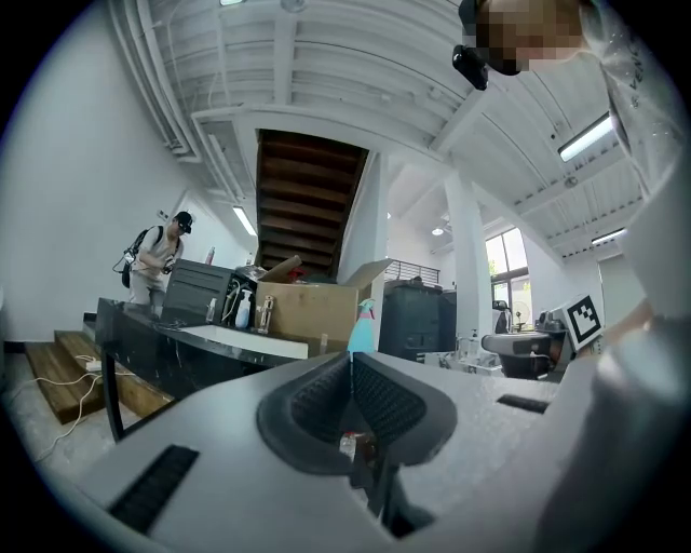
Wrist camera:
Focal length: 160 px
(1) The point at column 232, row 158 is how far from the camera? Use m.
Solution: About 1.699m.
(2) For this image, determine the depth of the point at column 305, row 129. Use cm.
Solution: About 129.0cm.
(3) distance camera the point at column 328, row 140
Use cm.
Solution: About 162.8cm.
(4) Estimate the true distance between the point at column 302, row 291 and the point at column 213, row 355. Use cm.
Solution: About 53.4cm.
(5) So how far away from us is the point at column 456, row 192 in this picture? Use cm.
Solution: About 148.5cm.
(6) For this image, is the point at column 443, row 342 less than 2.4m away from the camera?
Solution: Yes.
